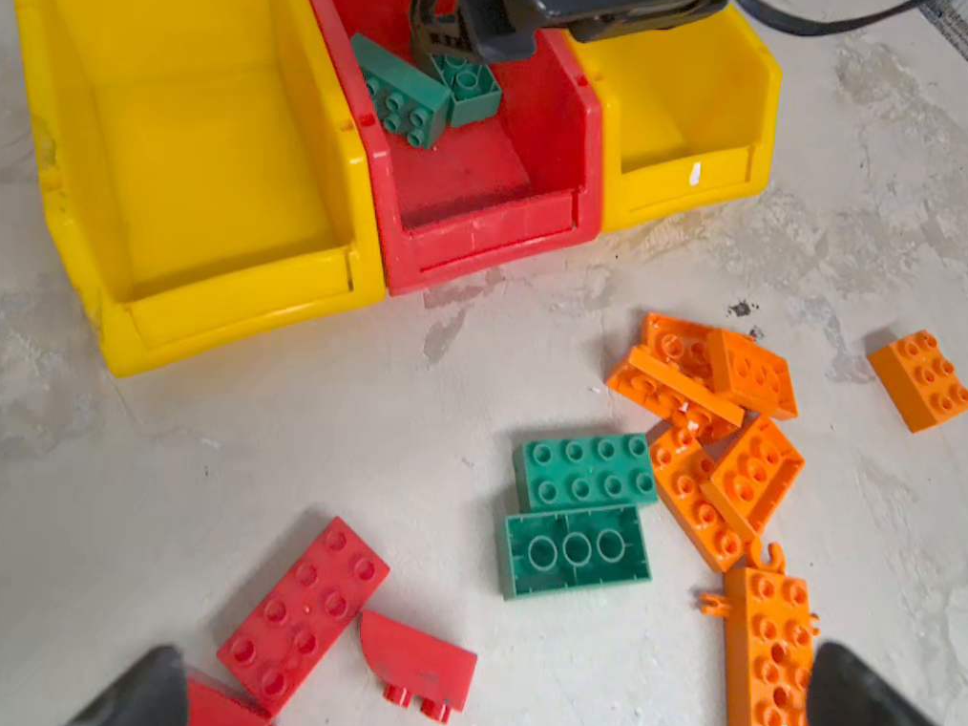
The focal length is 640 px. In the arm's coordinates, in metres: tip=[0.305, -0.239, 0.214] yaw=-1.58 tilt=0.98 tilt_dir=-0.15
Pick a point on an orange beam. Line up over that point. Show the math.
Orange beam: at (768, 702)
Where the gripper would land: (393, 678)
Offset right in the image ≈ 0.160 m
Offset up in the image ≈ -0.010 m
Image right, in the arm's axes = (cos(yaw), sin(yaw)) = (cos(-1.58), sin(-1.58)) = (-0.009, -1.000)
Image up, in the arm's axes = (-sin(yaw), cos(yaw)) = (1.000, -0.009)
Move = offset right × image right + offset up × image up = 0.160 × (-0.009, -1.000) + (-0.010) × (1.000, -0.009) = (-0.011, -0.160) m
Goal = tip + move = (0.305, -0.239) + (-0.011, -0.160) = (0.294, -0.399) m
Distance to move = √((-0.011)² + (-0.160)²) = 0.160 m
Lined up to begin with (within 0.02 m)? 0.160 ≥ 0.02, so no
